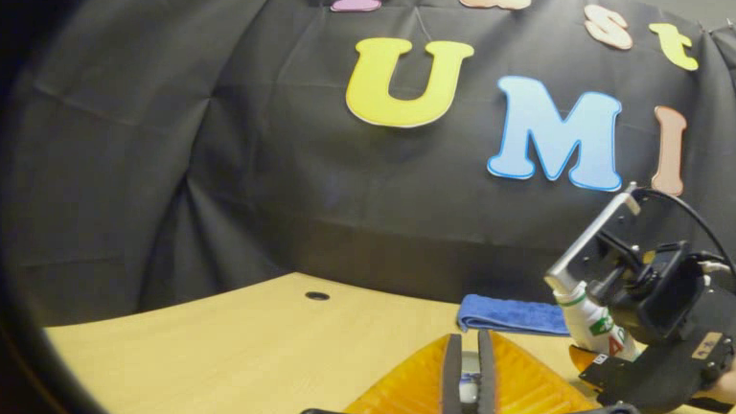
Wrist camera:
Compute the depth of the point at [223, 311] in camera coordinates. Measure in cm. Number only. 52.0
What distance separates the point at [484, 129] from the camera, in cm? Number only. 71.1
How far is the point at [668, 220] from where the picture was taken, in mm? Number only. 544
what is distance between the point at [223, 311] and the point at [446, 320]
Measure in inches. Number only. 18.3
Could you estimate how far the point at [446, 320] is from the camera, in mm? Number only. 609
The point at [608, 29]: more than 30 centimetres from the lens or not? Yes.
